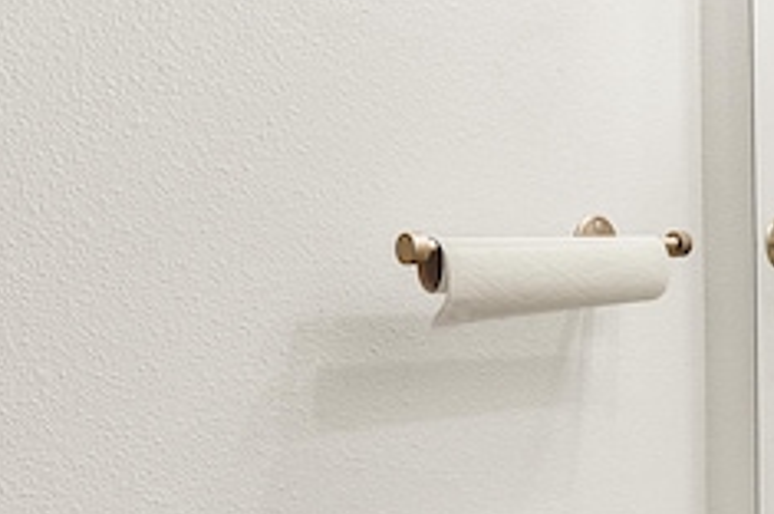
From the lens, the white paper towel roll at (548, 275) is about 1.21 m away.
